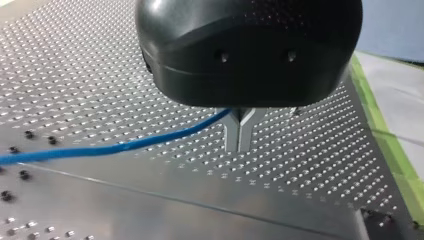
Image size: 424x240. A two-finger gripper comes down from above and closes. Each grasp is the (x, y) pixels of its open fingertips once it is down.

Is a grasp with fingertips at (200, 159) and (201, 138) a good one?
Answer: No

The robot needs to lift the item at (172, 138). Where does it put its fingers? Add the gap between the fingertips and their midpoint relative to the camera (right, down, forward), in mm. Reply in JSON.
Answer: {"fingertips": [[153, 135], [165, 152]], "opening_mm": 36, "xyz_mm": [-78, 20, 423]}

